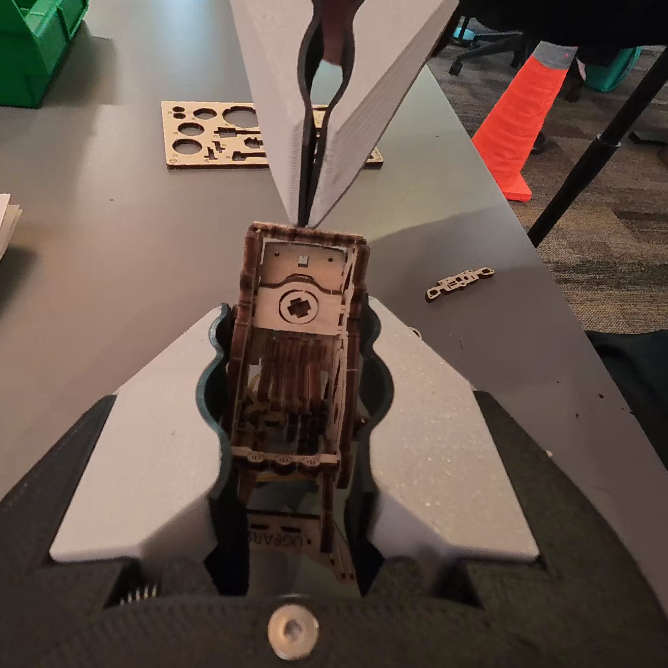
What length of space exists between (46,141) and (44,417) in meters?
0.220

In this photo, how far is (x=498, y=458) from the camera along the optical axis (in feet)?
0.259

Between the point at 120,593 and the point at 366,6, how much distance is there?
134mm

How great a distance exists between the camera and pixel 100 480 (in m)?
0.068

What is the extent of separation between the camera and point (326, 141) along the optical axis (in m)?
0.110

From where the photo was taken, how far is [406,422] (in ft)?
0.280

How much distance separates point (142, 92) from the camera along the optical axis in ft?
1.106

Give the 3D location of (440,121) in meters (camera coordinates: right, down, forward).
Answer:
(0.096, -0.197, 0.401)

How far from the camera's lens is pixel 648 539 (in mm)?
191

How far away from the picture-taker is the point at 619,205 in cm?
181.0

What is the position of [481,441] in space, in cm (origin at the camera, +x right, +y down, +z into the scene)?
(2.8, 2.1, 8.2)

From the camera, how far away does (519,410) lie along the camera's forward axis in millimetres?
219

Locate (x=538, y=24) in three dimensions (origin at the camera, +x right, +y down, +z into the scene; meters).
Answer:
(0.112, -0.172, 0.248)

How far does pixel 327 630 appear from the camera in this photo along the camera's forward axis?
4.8cm
